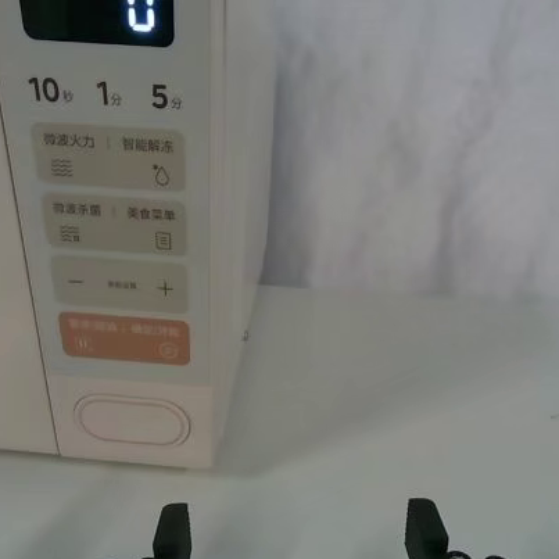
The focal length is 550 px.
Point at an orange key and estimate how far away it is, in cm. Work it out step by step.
Pixel: (124, 339)
Edges: (61, 333), (188, 344)
Apparent size = √((188 − 61)² + (344 − 333)²) = 127 px
True size ≈ 5.7 cm
Distance from the camera = focal length × true size ÷ apparent size = 550 × 5.7 ÷ 127 = 24.7 cm
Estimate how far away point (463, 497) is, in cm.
29.3
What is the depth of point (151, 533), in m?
0.26
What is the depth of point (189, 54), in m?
0.19
